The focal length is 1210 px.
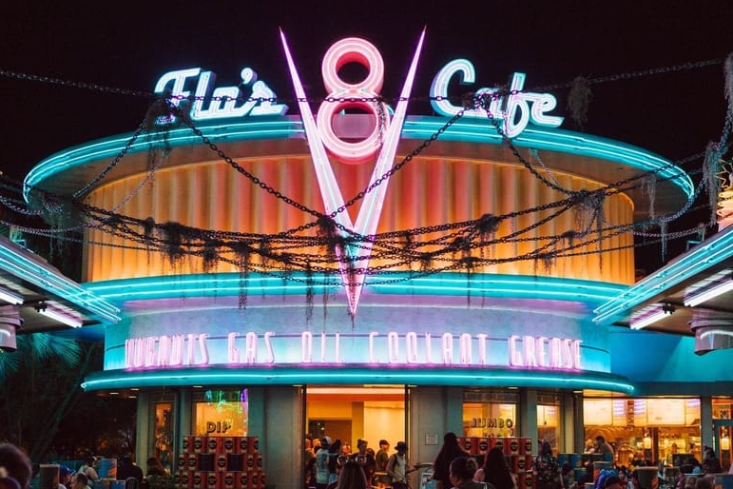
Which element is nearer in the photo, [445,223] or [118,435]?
[445,223]

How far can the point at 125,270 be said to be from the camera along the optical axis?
3057 centimetres

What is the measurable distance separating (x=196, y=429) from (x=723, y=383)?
48.6ft

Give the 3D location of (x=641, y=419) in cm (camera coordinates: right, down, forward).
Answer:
(789, 501, 3463)

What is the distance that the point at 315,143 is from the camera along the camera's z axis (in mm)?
27146

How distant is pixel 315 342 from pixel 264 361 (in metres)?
1.23

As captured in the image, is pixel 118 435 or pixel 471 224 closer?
pixel 471 224

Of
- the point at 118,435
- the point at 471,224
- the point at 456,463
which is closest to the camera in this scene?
the point at 456,463

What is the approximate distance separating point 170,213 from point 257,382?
5660 mm

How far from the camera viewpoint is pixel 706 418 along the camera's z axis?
33807 mm

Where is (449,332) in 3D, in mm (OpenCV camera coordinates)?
(1919, 2041, 27985)

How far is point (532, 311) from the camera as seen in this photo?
28.9 meters

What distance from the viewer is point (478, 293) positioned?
27415 mm

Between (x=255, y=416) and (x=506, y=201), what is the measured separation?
26.5 ft

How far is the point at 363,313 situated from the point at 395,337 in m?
1.08

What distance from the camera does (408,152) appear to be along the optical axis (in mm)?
29656

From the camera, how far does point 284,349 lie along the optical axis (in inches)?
1090

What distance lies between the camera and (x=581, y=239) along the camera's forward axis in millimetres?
30994

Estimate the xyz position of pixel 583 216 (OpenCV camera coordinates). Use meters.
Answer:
(5.41, -0.70, 30.23)

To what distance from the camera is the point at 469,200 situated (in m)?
29.4

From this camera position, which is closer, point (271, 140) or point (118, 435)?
point (271, 140)

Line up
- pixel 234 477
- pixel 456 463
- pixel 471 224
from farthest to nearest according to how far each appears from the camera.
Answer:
pixel 234 477 → pixel 471 224 → pixel 456 463

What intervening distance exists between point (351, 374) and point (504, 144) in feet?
22.3
